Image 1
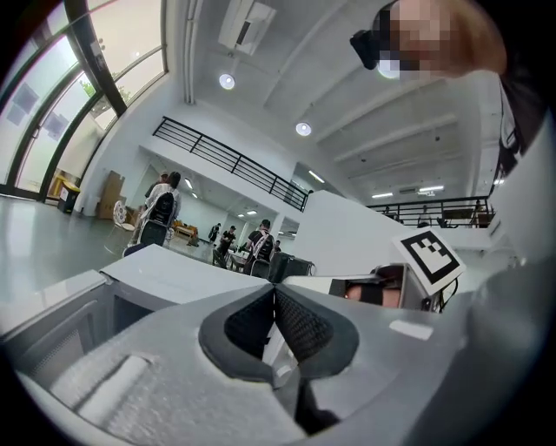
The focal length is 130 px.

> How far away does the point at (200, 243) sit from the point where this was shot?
That's 5.36 metres.
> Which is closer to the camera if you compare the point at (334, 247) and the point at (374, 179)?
The closer one is the point at (334, 247).
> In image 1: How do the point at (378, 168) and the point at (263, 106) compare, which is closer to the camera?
That would be the point at (263, 106).
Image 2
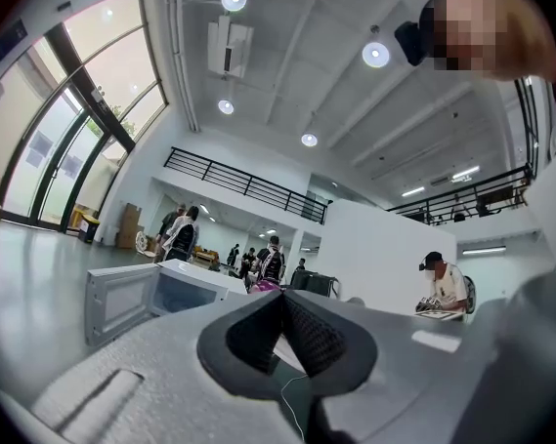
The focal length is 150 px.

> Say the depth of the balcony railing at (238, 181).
4.71 metres.
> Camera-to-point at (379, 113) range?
I'd estimate 3.24 metres.
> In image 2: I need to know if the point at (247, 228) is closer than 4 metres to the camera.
No
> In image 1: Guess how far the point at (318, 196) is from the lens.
Around 4.28 metres.
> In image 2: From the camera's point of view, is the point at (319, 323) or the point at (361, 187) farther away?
The point at (361, 187), I'd say.
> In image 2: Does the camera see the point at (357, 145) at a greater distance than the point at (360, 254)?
Yes
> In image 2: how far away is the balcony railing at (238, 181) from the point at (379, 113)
Straight line: 4.95 metres.
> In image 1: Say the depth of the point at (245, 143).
Depth: 4.11 metres.
